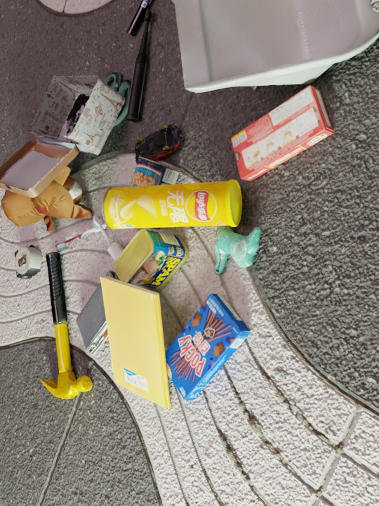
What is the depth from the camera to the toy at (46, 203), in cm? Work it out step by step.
Edges: (4, 212), (75, 184)
Real span across the line of sight ~ 15.9 cm
Span in the image = sqrt((75 - 4)**2 + (212 - 184)**2) = 76 px
Focal length ~ 640 px
Depth = focal length * real span / span in the image = 640 * 15.9 / 76 = 133.9 cm
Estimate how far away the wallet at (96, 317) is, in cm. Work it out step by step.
Edges: (107, 273), (91, 354)
Real span across the line of sight ~ 15.2 cm
Span in the image = sqrt((107 - 91)**2 + (354 - 273)**2) = 83 px
Depth = focal length * real span / span in the image = 640 * 15.2 / 83 = 117.2 cm
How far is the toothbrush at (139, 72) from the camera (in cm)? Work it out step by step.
Edges: (149, 9), (132, 121)
Real span across the line of sight ~ 21.4 cm
Span in the image = sqrt((149 - 132)**2 + (121 - 9)**2) = 113 px
Depth = focal length * real span / span in the image = 640 * 21.4 / 113 = 121.2 cm
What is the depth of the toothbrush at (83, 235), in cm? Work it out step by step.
Edges: (56, 249), (103, 225)
Real span across the line of sight ~ 10.7 cm
Span in the image = sqrt((103 - 56)**2 + (249 - 225)**2) = 53 px
Depth = focal length * real span / span in the image = 640 * 10.7 / 53 = 129.2 cm
